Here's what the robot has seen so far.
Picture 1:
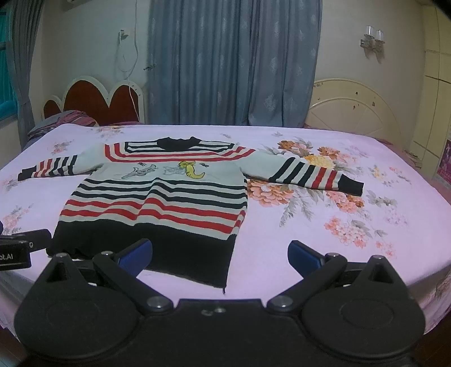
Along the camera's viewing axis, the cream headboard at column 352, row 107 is 1855 mm out.
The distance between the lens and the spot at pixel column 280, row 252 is 335 mm.
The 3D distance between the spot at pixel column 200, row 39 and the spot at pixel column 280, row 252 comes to 1917 mm.
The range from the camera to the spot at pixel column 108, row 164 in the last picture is 577 mm.
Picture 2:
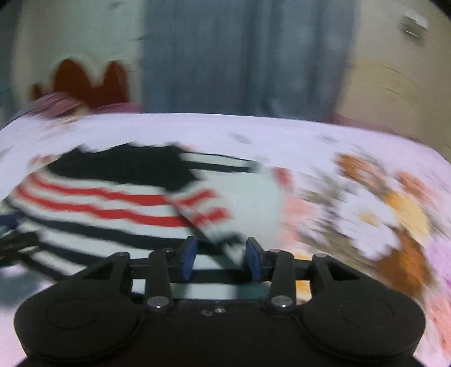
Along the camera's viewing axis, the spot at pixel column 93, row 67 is 1333 mm out.
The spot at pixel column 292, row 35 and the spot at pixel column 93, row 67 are 1626 mm apart.
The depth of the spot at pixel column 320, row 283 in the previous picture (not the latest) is 65 mm.
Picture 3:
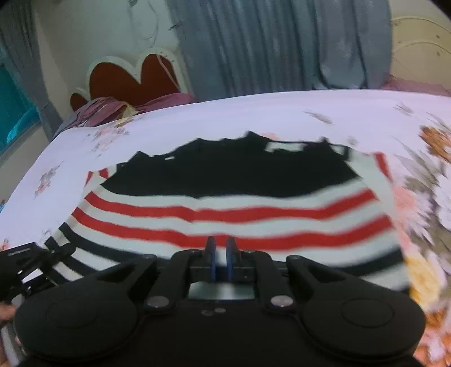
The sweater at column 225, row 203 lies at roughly 243 mm from the camera.
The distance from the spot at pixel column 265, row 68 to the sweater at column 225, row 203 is 1385 mm.
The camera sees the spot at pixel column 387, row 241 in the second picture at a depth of 220 mm.
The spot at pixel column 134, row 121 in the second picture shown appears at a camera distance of 505 mm.
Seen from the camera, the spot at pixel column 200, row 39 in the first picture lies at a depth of 1533 mm.
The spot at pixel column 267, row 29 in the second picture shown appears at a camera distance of 1125 mm.
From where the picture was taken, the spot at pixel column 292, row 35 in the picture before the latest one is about 1124 mm away.
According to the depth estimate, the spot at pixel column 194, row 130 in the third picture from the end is 880 mm from the camera.
